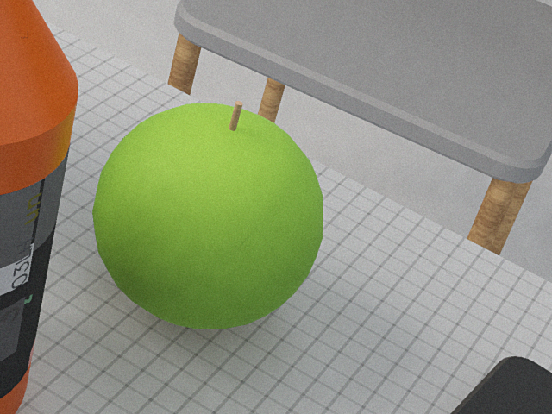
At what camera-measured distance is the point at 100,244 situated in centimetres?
41.9

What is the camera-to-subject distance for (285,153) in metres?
0.415

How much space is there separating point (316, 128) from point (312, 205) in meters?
1.722

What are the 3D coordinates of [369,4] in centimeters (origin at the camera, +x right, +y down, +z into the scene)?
(11.2, -24.1, 149.5)

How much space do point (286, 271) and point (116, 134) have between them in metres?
0.144

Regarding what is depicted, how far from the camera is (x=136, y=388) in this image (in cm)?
41.1

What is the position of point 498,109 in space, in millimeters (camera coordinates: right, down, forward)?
(242, -106, 1364)

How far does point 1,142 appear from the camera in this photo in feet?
1.014

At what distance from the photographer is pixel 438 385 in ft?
1.471

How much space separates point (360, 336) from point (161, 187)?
0.347 feet

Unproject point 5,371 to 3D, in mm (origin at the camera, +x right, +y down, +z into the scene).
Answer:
(-79, 48, 367)

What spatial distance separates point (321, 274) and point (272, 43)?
900 millimetres

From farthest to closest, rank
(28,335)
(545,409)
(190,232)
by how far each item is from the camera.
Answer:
(545,409)
(190,232)
(28,335)

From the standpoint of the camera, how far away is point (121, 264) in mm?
409

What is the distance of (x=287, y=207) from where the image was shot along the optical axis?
1.329 feet

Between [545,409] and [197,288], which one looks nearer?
[197,288]

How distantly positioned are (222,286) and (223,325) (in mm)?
24

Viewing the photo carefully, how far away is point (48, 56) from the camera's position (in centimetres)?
32.2

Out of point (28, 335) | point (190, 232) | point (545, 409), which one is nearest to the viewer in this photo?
point (28, 335)

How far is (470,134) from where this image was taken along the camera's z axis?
1.306 metres

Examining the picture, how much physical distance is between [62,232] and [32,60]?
6.22 inches

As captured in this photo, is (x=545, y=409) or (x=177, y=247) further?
(x=545, y=409)
